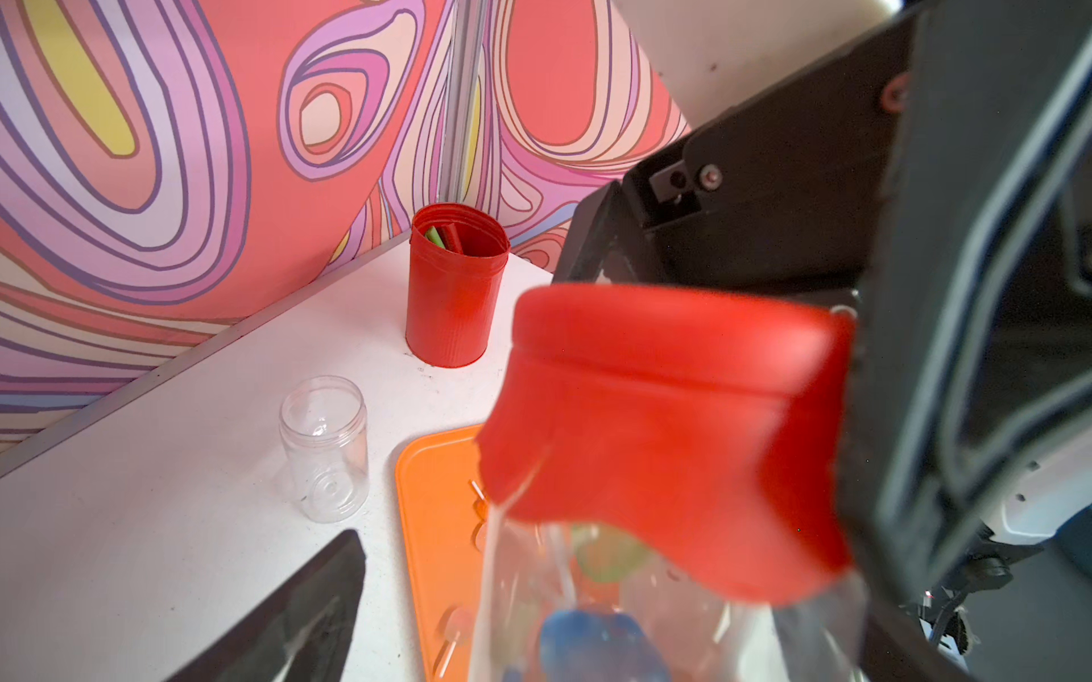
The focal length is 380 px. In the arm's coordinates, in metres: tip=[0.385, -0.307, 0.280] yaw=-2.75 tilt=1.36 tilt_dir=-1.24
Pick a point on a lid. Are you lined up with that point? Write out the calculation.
Lid: at (668, 436)
Where the gripper would land if it went straight down: (548, 550)
Offset right in the image ≈ -0.003 m
Offset up in the image ≈ -0.014 m (as if seen from straight overhead; perspective puts the point's pixel above the landing spot)
Image right, in the arm's axes = (cos(yaw), sin(yaw)) = (cos(-2.75), sin(-2.75)) = (-0.924, -0.382)
Image up, in the arm's axes = (-sin(yaw), cos(yaw)) = (0.382, -0.924)
Move = offset right × image right + offset up × image up = -0.003 × (-0.924, -0.382) + (-0.014) × (0.382, -0.924) = (-0.003, 0.014) m
New position = tip + move = (0.385, -0.307) + (-0.003, 0.014) = (0.382, -0.293) m
Distance to move = √((-0.003)² + 0.014²) = 0.014 m
Lined up (within 0.02 m)? 0.014 < 0.02, so yes
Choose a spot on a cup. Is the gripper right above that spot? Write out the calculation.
Cup: at (454, 294)
Where the gripper would land if it went straight down: (548, 550)
Offset right in the image ≈ -0.059 m
Offset up in the image ≈ 0.295 m
Image right, in the arm's axes = (cos(yaw), sin(yaw)) = (cos(-2.75), sin(-2.75)) = (-0.924, -0.382)
Image up, in the arm's axes = (-sin(yaw), cos(yaw)) = (0.382, -0.924)
Move = offset right × image right + offset up × image up = -0.059 × (-0.924, -0.382) + 0.295 × (0.382, -0.924) = (0.167, -0.250) m
New position = tip + move = (0.385, -0.307) + (0.167, -0.250) = (0.552, -0.557) m
Distance to move = √(0.167² + (-0.250)²) = 0.301 m
Lined up (within 0.02 m)? 0.301 ≥ 0.02, so no
